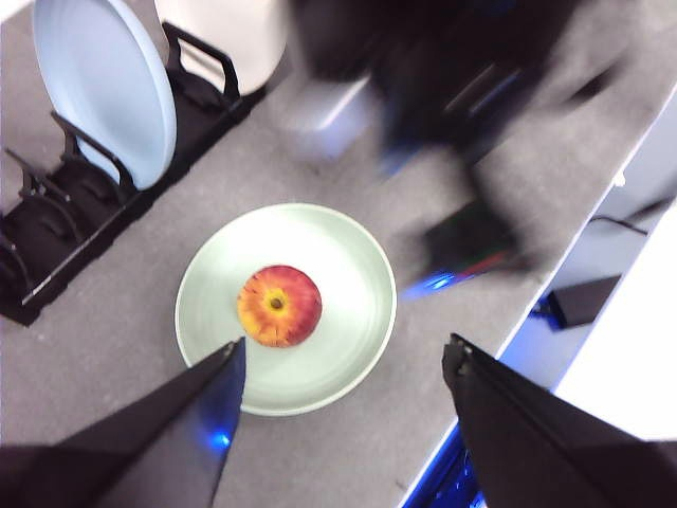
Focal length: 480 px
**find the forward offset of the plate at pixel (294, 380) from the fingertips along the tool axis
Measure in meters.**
Around 0.24 m.

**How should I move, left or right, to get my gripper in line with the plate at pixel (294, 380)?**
Left.

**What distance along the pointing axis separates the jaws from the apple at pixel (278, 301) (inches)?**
Around 9 in.

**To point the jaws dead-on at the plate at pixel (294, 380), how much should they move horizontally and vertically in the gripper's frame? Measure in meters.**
0.05 m left, 0.18 m down.

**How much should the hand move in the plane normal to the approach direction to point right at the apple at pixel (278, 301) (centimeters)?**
5 cm left, 10 cm down.

